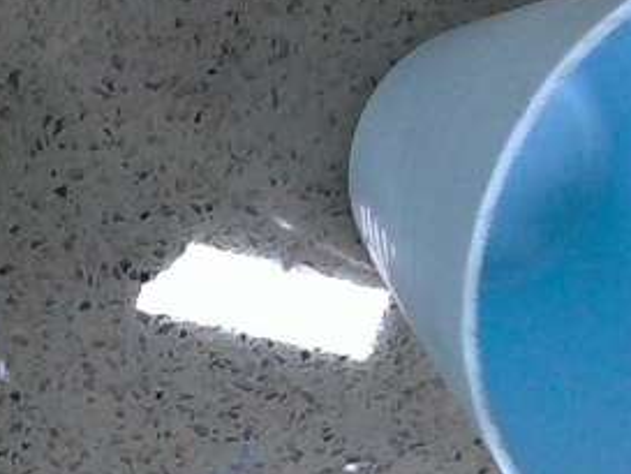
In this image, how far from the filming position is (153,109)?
0.552ft

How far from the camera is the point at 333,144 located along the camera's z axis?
17.9cm

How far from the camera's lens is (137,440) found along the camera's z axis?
0.182 metres

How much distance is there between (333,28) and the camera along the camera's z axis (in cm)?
17.4

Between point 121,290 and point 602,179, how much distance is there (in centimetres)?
9.9

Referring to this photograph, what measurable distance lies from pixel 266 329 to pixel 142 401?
2.8 centimetres

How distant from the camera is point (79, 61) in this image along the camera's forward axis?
16.3cm

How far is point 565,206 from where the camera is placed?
192 mm

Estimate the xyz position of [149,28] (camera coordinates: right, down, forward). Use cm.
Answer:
(-3.0, -3.8, 16.5)

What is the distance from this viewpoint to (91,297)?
173 millimetres

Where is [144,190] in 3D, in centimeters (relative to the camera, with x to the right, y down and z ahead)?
(-3.2, -0.9, 17.1)

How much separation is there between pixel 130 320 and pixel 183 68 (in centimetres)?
4.9

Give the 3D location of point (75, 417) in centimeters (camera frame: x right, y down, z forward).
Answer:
(-4.6, 3.4, 17.7)

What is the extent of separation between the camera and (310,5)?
0.565 ft

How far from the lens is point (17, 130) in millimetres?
163
